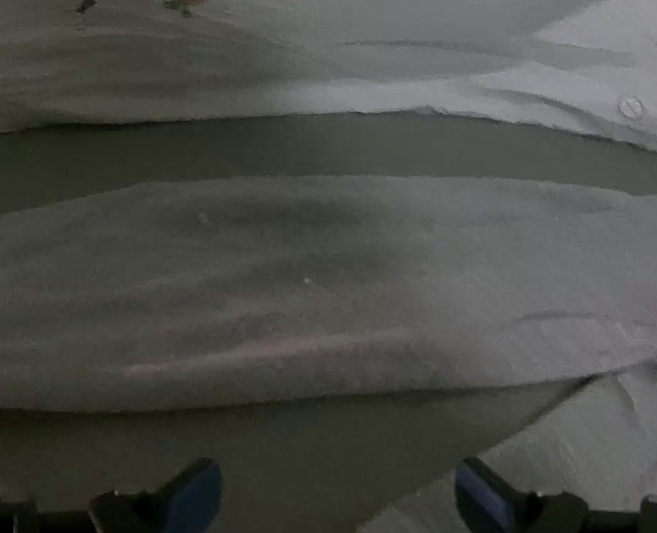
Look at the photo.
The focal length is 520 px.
Seen from the camera, point (393, 312) lies at a depth of 30.5cm.
The camera sees point (258, 388) at a depth of 26.7cm.
Comparing point (392, 248) with point (143, 202), the nearer to the camera is point (392, 248).
